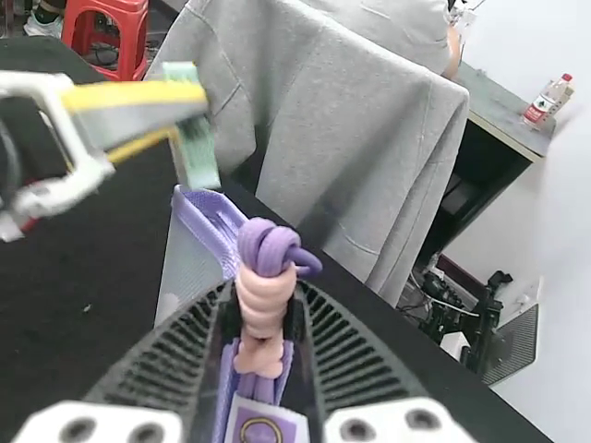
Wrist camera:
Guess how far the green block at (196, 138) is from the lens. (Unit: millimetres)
209 millimetres

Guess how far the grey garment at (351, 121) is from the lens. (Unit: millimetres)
713 millimetres

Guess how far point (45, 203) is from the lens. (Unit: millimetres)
154 millimetres

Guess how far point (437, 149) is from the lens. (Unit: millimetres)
711 millimetres

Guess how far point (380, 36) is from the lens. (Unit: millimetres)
757 millimetres

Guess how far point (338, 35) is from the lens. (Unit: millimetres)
637 millimetres

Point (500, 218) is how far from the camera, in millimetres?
1696 millimetres

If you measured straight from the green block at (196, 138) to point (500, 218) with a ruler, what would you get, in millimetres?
1737 millimetres

